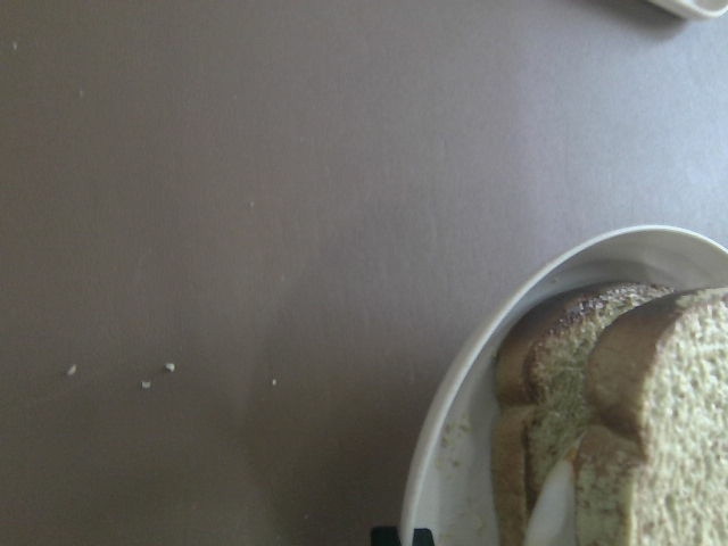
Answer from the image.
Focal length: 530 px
Out of pixel (312, 314) and pixel (22, 197), closest to the camera is pixel (22, 197).
From the lens, pixel (383, 361) is about 209 millimetres away.
The z-distance from the camera to pixel (25, 497) is 157 millimetres.
The camera's distance to pixel (217, 367) comes out to 183 millimetres.
The z-distance from the camera to pixel (582, 113) is 268 millimetres.
The depth of pixel (493, 31) is 247 millimetres.
